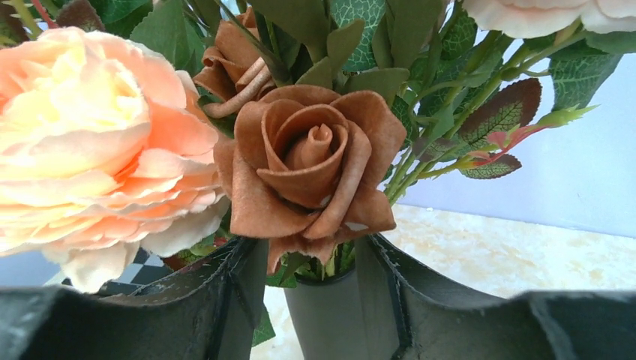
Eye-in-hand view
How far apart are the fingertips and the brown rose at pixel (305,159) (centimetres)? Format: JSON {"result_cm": 7.5}
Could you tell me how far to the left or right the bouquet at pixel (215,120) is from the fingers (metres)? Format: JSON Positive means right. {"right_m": -0.028}
